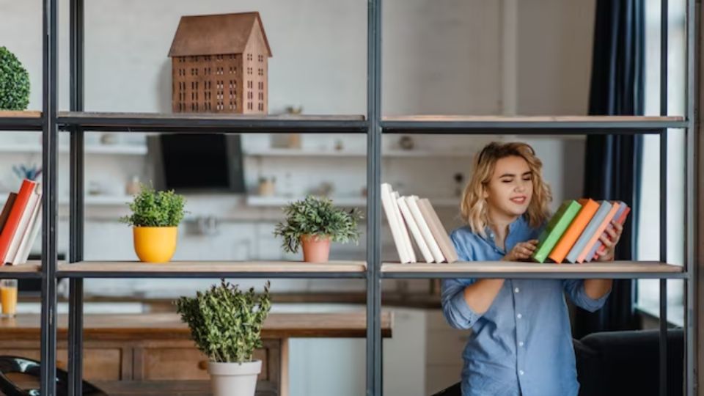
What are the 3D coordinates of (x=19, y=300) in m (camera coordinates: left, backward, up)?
(2.22, -6.92, -0.68)

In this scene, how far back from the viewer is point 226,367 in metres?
2.90

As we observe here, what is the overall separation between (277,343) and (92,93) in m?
3.49

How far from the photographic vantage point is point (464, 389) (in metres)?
3.13

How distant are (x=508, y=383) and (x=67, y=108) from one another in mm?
4977

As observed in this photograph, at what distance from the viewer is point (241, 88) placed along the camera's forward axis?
9.80ft

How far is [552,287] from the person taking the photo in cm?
313

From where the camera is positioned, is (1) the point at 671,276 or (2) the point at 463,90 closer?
(1) the point at 671,276

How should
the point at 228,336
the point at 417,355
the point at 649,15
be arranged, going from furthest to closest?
the point at 417,355 > the point at 649,15 > the point at 228,336

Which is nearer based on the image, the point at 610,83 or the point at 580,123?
the point at 580,123

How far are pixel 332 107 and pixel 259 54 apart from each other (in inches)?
172

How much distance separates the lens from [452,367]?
711 cm

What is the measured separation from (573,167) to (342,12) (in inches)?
80.2

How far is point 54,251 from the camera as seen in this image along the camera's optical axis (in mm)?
2947

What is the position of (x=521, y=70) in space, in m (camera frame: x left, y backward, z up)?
(-1.18, -7.22, 0.89)

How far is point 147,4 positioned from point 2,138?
1400mm

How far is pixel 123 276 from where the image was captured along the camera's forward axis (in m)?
2.93

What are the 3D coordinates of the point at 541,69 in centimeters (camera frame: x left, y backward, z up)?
(-131, -717, 89)

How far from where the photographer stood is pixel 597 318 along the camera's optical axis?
5.81 metres

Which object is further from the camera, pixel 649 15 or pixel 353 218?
pixel 649 15

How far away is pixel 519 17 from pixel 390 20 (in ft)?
3.04

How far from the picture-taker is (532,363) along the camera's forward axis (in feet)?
9.99

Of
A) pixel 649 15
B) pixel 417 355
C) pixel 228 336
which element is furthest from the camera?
pixel 417 355
